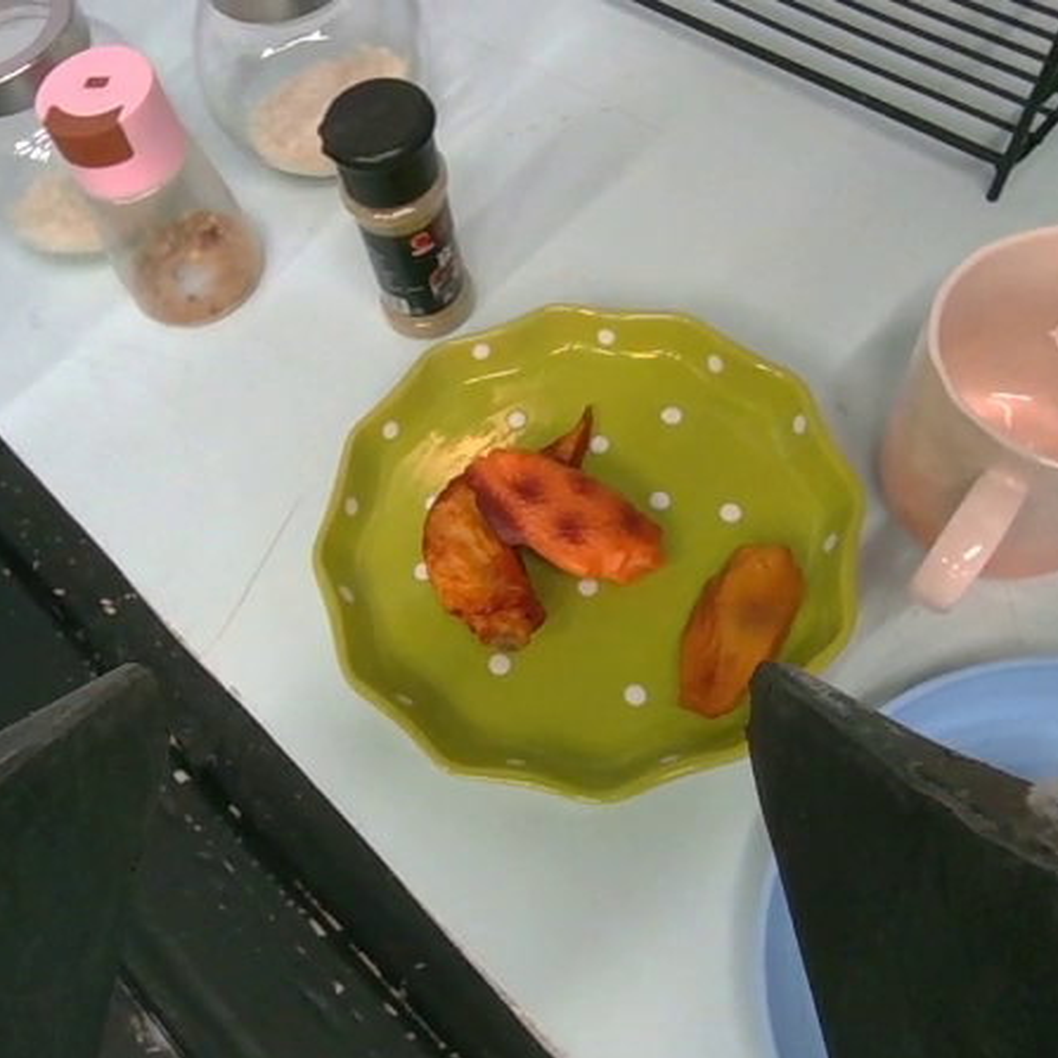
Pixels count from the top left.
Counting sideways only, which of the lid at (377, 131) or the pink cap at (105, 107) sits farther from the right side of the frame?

the pink cap

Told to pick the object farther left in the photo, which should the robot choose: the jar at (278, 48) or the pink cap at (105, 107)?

the pink cap

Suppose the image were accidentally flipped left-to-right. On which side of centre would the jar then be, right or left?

right

